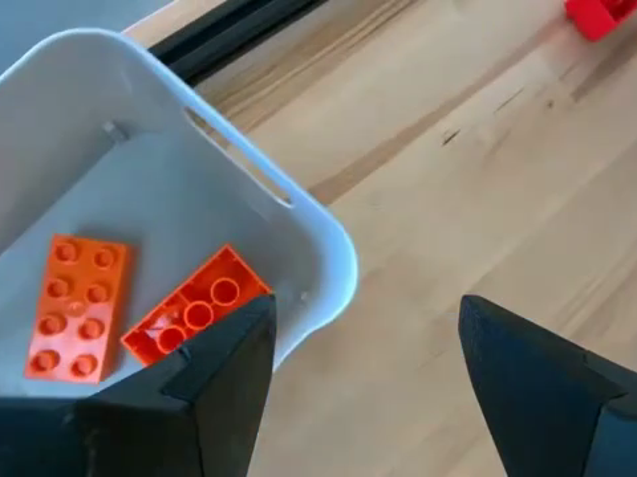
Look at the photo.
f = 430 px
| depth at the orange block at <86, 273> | 20 cm |
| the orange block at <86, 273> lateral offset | left: 13 cm |
